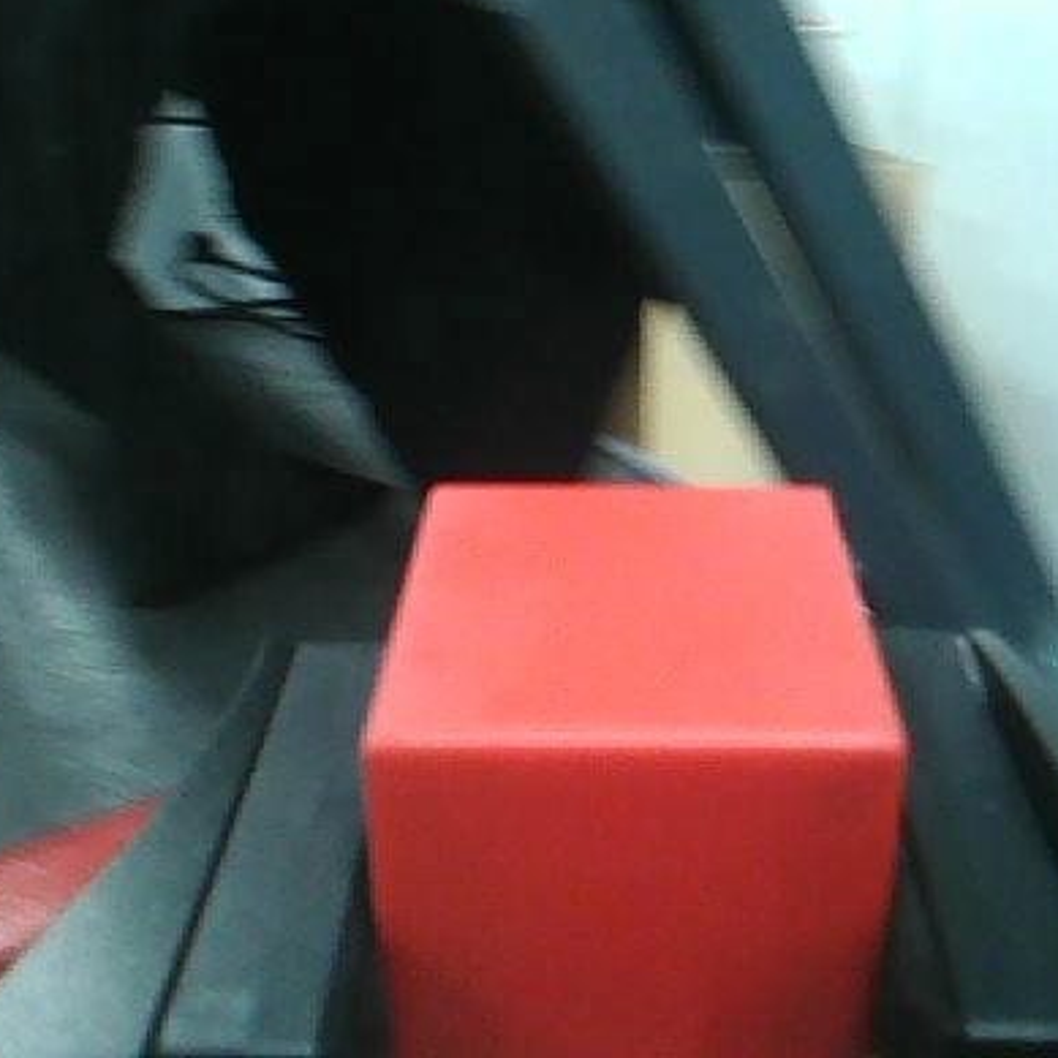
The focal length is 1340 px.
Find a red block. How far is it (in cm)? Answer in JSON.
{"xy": [640, 743], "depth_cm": 7.8}
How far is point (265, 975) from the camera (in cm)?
7.6
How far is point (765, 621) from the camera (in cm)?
8.9
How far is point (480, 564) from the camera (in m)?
0.097
